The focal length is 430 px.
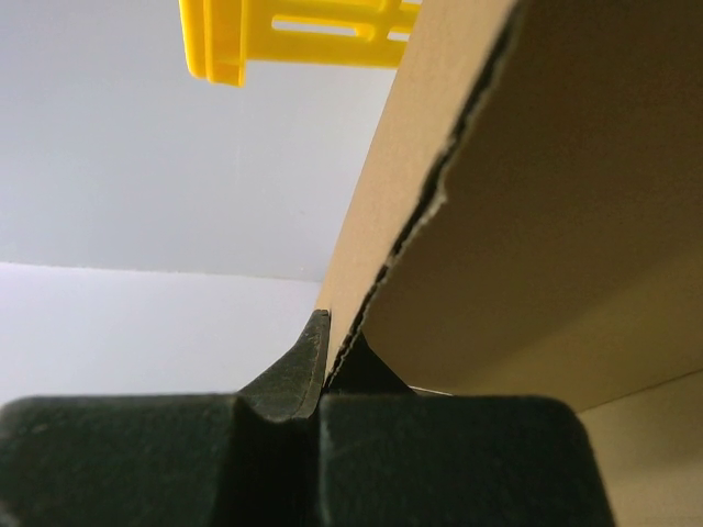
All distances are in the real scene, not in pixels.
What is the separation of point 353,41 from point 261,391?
0.163 m

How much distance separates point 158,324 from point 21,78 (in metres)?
0.444

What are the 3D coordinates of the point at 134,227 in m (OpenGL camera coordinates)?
(-0.380, 0.066, -0.742)

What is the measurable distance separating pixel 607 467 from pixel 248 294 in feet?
2.390

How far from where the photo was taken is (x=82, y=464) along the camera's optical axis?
3.1cm

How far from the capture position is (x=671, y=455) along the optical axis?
0.687 feet

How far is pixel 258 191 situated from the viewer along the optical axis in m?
0.694

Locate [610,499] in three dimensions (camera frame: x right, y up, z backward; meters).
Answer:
(0.142, -0.130, -0.237)

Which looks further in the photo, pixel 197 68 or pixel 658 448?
pixel 658 448

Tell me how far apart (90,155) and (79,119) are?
62 millimetres

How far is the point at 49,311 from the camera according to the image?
75.9cm

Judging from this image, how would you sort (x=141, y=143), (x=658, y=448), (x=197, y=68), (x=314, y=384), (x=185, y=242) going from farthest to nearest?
(x=185, y=242) → (x=141, y=143) → (x=658, y=448) → (x=197, y=68) → (x=314, y=384)

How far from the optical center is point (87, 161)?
60.9 cm

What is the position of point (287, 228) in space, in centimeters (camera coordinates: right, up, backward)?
(-12.1, 6.7, -78.0)

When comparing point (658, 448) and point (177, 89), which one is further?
point (177, 89)

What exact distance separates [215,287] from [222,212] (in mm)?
198

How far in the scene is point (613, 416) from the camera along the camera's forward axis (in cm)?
24.2

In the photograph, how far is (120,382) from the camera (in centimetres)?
72.7

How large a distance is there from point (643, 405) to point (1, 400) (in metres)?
0.847

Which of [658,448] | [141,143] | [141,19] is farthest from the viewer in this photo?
[141,143]

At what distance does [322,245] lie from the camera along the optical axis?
2.725 ft

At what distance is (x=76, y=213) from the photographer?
27.43 inches
